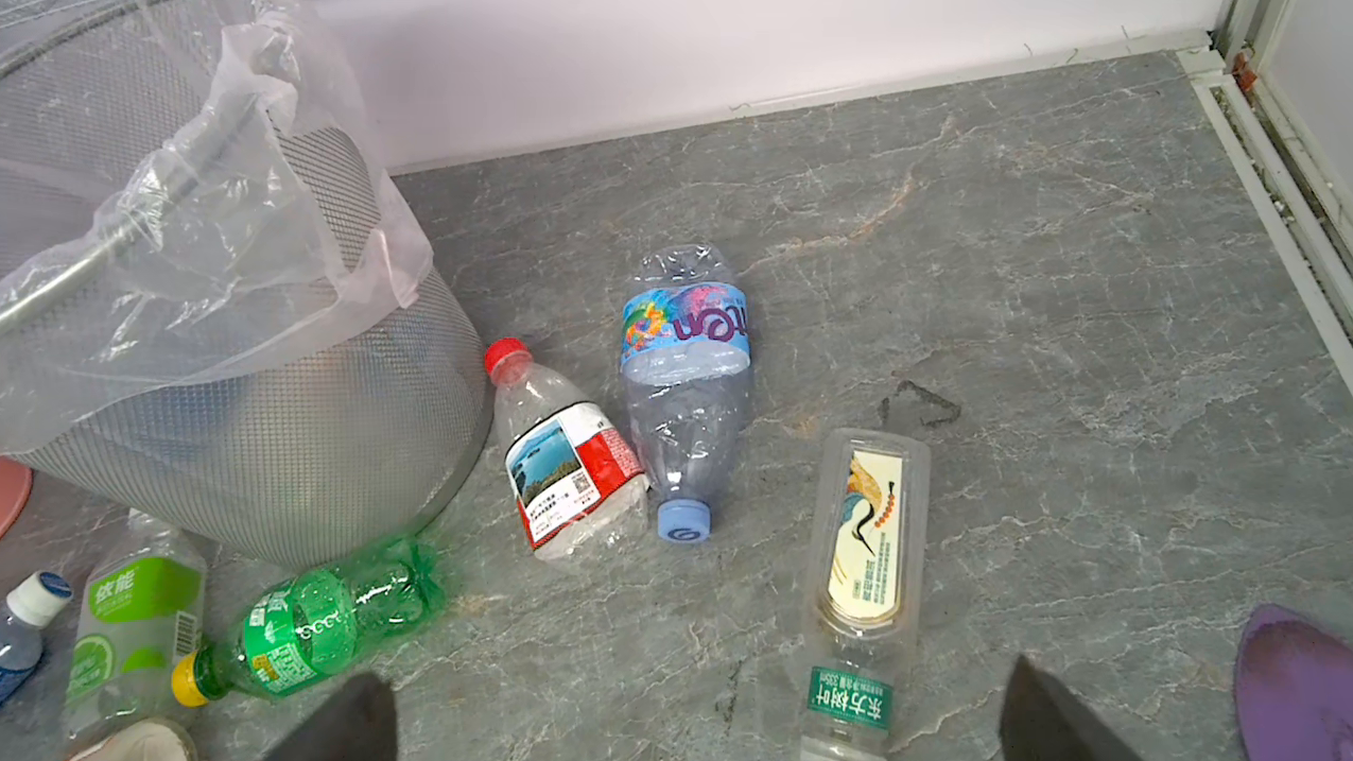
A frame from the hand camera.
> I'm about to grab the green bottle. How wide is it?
59mm
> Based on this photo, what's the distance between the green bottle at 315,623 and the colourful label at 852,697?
307mm
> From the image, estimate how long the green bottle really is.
165mm
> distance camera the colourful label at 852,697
341mm
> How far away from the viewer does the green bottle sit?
418mm
